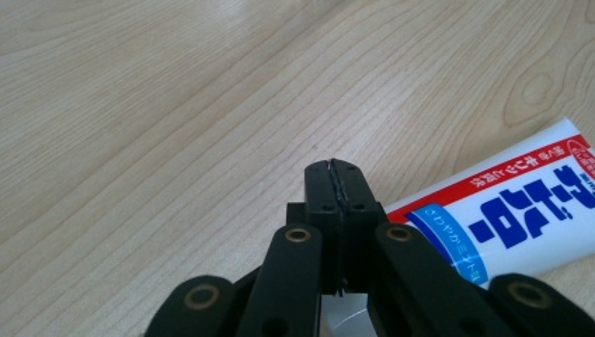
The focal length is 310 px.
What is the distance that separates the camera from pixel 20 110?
0.16m

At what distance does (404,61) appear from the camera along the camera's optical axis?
0.564 ft

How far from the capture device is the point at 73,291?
0.417ft

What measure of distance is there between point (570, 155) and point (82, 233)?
0.697 ft

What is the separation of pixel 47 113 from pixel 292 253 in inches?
6.50

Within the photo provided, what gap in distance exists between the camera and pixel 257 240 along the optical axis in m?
0.14

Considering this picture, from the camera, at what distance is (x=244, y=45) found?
174 mm

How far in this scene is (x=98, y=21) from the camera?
7.05 inches

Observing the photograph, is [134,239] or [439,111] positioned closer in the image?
[134,239]

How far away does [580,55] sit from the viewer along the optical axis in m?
0.17

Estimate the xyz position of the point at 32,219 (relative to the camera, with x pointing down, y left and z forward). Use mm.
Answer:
(23, 121, 138)

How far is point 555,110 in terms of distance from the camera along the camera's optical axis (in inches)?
6.36

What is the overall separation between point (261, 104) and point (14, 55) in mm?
143

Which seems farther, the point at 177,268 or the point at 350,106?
the point at 350,106

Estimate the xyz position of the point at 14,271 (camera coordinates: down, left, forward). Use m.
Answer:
(0.044, 0.121, 0.130)

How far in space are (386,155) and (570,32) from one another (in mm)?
143
